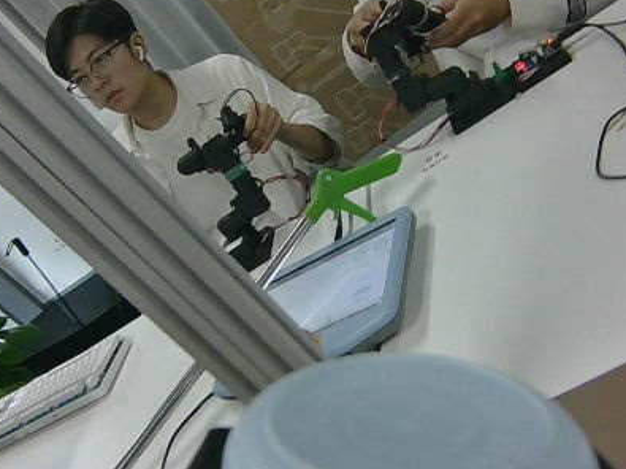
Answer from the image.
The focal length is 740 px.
What's the z-distance of the spot at <498, 407> from the camera, in m? Format: JSON
Answer: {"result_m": 0.127}
depth of the spot at <124, 217>
(Unit: m) Format: JSON
Answer: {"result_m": 0.445}
Roughly how far is the spot at <400, 314> from the spot at <244, 29> in the actual scene, in m? Format: JSON
Answer: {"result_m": 2.249}
What is the distance between the camera and the spot at <419, 19>, in m? Format: JSON
Answer: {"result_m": 1.135}
dist the spot at <99, 401> to the spot at <124, 217>, in m? Format: JSON
Answer: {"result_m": 0.899}
What's the depth of the spot at <99, 401> in this frame, in m? Format: JSON
Answer: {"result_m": 1.261}
Report the depth value at the spot at <400, 314>. (Unit: m) Format: JSON
Answer: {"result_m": 0.845}
Give the depth of the spot at <244, 29> relative to the camera. (Unit: m) Format: JSON
Answer: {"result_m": 2.873}
